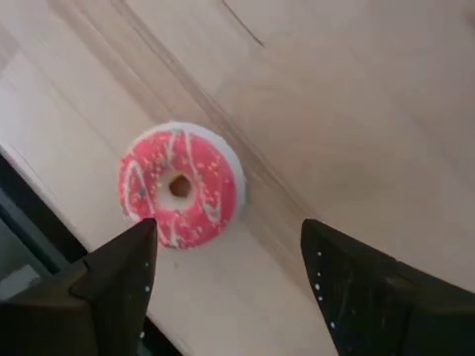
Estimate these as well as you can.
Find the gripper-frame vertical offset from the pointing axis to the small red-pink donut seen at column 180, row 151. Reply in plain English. Jog 2.6 cm up.
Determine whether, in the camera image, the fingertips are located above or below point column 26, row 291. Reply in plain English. In the camera image, the fingertips are above point column 26, row 291.
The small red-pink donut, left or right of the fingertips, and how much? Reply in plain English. Maybe 1.9 cm to the left.
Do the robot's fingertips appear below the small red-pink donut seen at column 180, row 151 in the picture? Yes.
